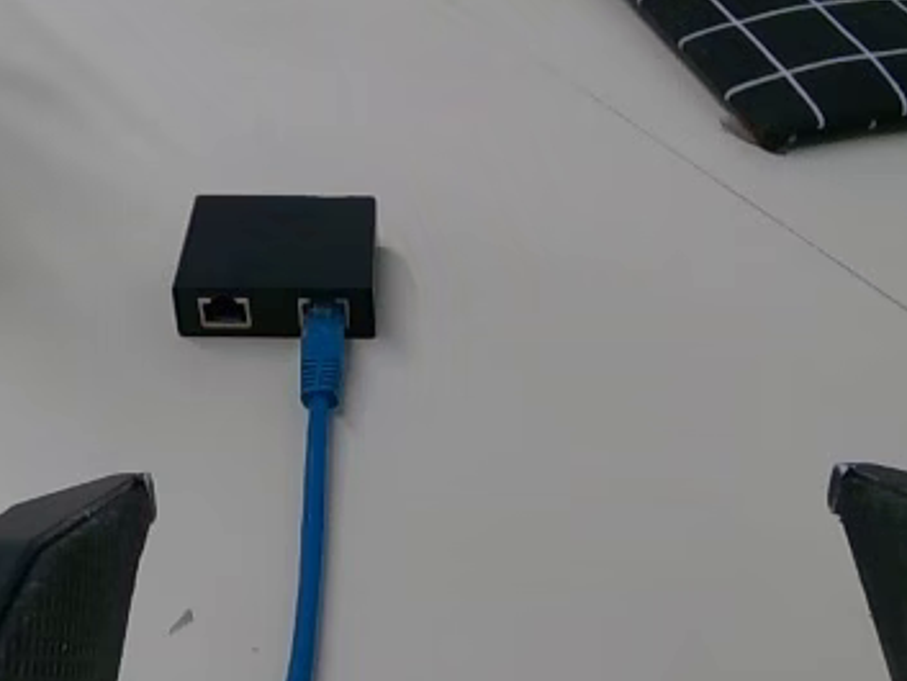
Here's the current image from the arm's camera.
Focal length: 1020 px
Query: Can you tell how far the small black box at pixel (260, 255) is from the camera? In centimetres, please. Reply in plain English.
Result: In camera coordinates, the small black box at pixel (260, 255) has a depth of 28.3 cm.
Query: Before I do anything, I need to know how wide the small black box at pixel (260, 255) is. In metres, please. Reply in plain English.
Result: The small black box at pixel (260, 255) is approximately 0.054 m in width.
